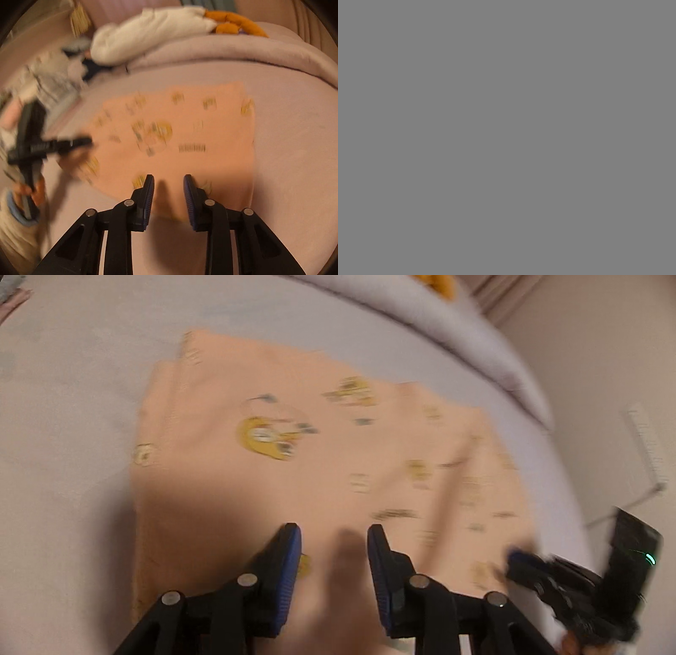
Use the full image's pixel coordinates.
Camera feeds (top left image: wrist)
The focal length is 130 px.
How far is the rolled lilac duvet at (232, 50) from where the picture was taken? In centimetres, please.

approx. 22.4 centimetres

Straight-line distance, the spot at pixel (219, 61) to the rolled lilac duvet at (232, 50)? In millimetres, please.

approx. 48 millimetres

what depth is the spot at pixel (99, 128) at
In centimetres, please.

approx. 22.6 centimetres

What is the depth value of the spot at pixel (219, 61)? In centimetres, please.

approx. 25.8 centimetres

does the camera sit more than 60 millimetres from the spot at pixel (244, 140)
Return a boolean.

true

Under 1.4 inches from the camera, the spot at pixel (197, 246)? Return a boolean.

false

